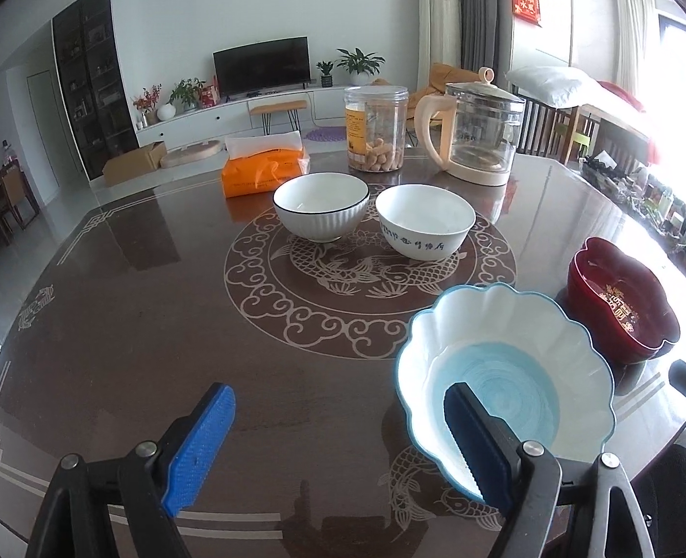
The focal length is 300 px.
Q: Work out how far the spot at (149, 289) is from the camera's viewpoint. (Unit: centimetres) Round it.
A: 32 centimetres
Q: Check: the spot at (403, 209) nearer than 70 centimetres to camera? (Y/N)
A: Y
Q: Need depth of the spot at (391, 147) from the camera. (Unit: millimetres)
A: 486 millimetres
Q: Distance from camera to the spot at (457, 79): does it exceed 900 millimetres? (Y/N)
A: Y
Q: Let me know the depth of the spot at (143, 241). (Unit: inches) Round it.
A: 16 inches
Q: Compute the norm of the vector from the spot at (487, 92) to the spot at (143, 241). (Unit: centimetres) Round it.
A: 60 centimetres
